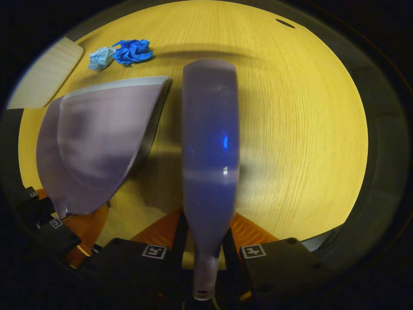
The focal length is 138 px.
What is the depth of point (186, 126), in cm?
8.3
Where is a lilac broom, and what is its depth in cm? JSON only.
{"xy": [208, 142], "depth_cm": 7.8}
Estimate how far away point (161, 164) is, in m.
0.128
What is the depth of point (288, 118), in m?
0.120
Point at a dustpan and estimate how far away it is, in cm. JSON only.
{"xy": [97, 138], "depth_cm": 12.3}
